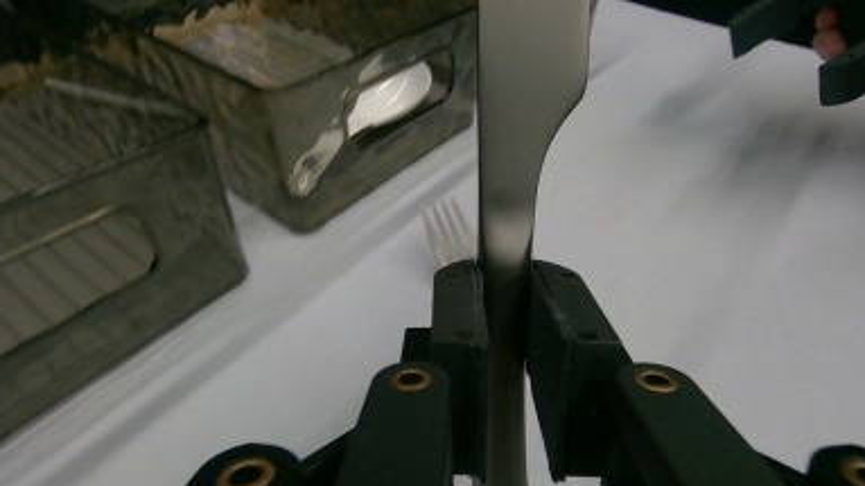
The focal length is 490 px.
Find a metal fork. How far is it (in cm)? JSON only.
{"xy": [452, 238], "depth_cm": 25.0}
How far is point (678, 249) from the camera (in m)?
0.255
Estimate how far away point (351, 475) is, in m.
0.051
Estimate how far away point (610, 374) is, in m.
0.073
